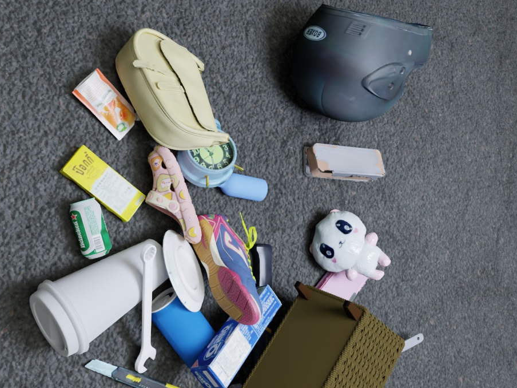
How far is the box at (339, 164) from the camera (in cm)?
124.3
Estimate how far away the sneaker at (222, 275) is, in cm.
98.7
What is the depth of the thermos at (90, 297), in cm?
89.1
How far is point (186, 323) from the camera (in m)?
0.94
